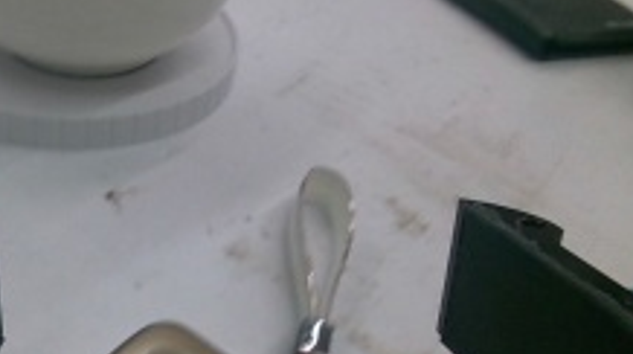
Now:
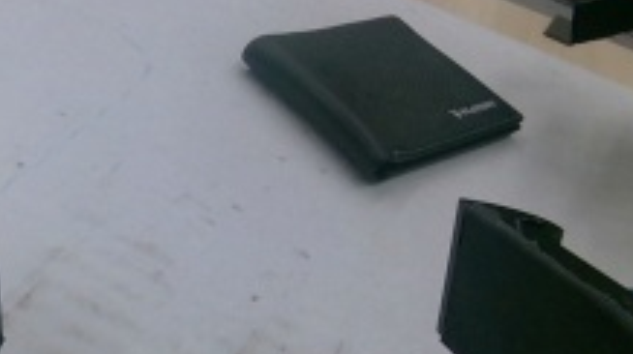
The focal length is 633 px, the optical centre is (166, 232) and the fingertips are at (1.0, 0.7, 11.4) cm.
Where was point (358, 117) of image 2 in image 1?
[530, 14]
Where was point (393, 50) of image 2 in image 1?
out of view
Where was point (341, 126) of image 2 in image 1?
[516, 20]
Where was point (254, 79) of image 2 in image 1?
out of view
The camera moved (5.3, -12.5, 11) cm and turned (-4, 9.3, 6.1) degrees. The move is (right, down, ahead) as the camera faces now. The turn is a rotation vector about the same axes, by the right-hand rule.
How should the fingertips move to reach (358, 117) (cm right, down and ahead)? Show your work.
Same point in image 1: (530, 14)
Lens distortion: small
With the camera's turn undone = (530, 14) rotated by (4, -9.3, -6.1) degrees = (386, -50)
Disparity in y = -50 - 117 = -167 px
Pixels from centre = -50 - 232 = -282 px
Depth = (focal length · move down - pixels from centre · move ahead) / disparity = (633 · (-12.5) - (-282) · 11) / (-167) = (-7912.5 - (-3102)) / (-167) = -4810.5 / (-167) = 28.8 cm
Right of the camera = (x - centre x) · depth / focal length = (358 - 166) · 28.8 / 633 = 8.7 cm
Down from the camera = (y - centre y) · depth / focal length = (117 - 232) · 28.8 / 633 = -5.2 cm
From the fingertips = (right, down, depth) - fingertips = (8.7, -5.2, 28.8) - (1.0, 0.7, 11.4) = (7.7, -5.9, 17.4) cm
Would closing now pinch that exact spot? no
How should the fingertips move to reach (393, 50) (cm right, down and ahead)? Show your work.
Same point in image 1: out of view, so can't triangulate
Depth by eye ≈ 33.4 cm
Right of the camera = (x - centre x) · depth / focal length = (393 - 166) · 33.4 / 633 = 12.0 cm
Down from the camera = (y - centre y) · depth / focal length = (50 - 232) · 33.4 / 633 = -9.6 cm
From the fingertips = (right, down, depth) - fingertips = (12.0, -9.6, 33.4) - (1.0, 0.7, 11.4) = (11.0, -10.3, 22.0) cm
Would closing now pinch that exact spot? no
